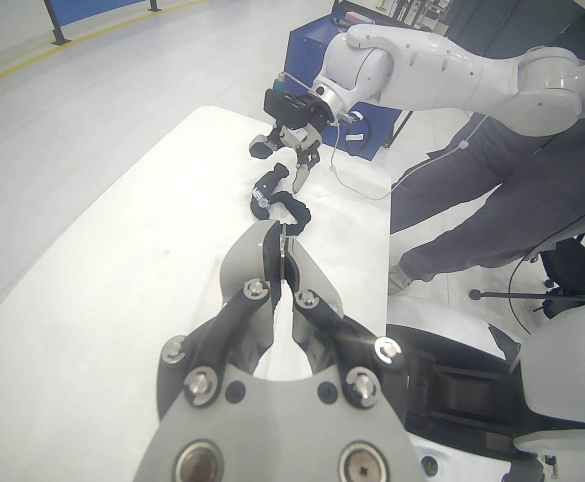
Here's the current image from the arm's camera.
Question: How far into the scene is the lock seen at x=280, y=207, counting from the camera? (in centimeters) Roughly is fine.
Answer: It's roughly 49 cm from the lens.

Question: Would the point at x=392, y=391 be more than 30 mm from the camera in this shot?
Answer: Yes

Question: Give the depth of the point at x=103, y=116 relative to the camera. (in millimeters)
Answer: Depth: 1484 mm.

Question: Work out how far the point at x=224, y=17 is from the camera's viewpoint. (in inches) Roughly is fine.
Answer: That's 114 in.

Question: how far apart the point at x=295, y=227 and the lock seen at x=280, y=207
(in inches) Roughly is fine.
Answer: That's roughly 3 in.

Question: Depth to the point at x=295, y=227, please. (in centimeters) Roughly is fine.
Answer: About 45 cm.

